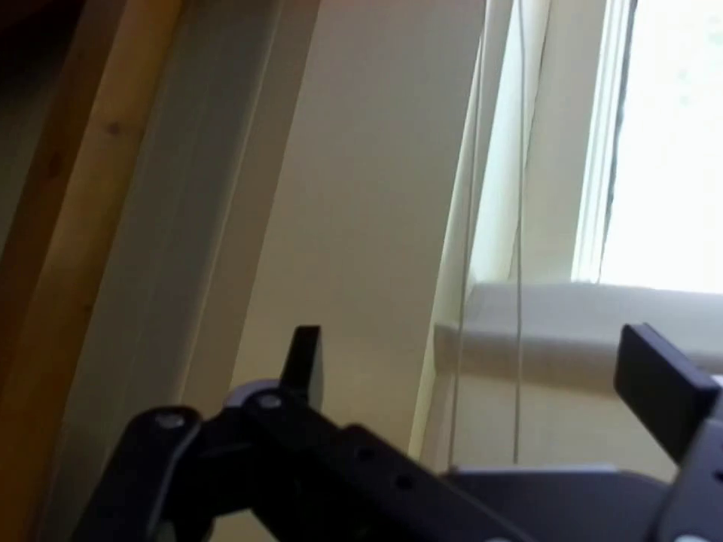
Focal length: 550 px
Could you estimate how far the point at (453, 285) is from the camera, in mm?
The camera is 297 millimeters from the point at (453, 285).
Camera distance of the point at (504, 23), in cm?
About 32.9 centimeters from the camera.
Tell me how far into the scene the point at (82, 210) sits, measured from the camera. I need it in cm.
The depth is 37.2 centimeters.
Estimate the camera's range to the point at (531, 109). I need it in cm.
About 34.6 centimeters from the camera.
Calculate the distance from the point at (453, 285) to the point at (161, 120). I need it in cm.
Somewhere around 41.2 centimeters.
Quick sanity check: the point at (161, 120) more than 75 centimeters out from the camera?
No
